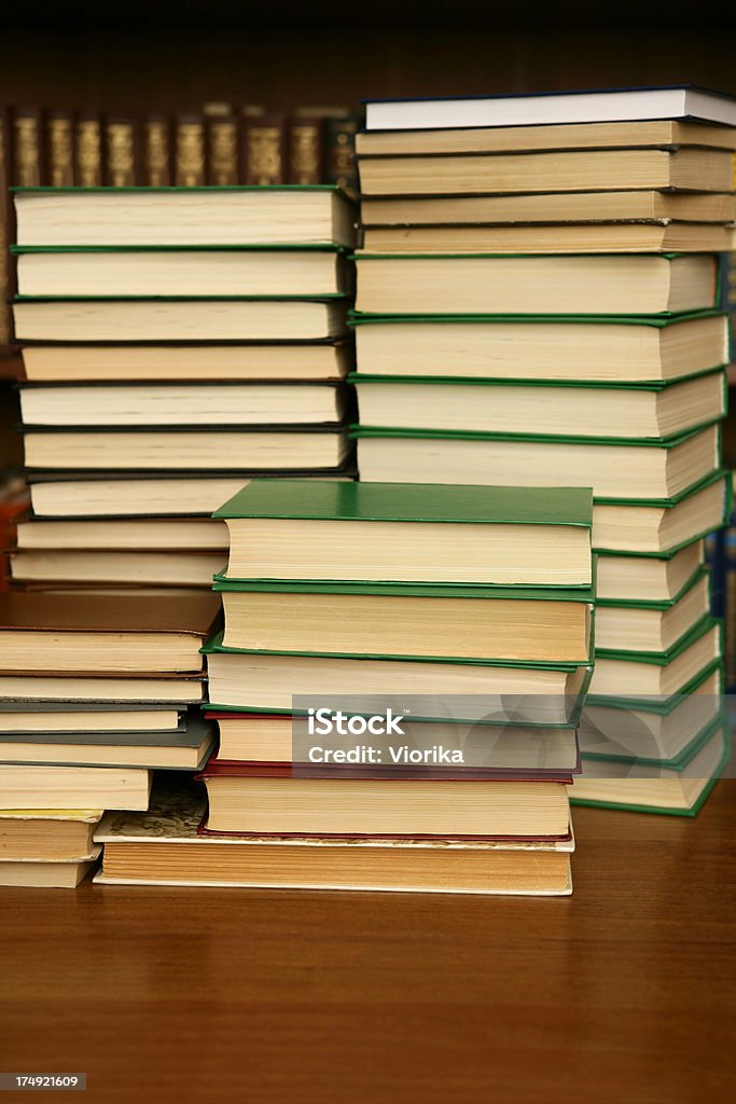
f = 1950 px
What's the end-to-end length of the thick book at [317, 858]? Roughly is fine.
10 inches
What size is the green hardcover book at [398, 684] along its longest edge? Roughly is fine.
8 inches
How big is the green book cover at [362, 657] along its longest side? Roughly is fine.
8 inches
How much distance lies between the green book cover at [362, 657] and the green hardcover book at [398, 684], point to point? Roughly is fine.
1 inch
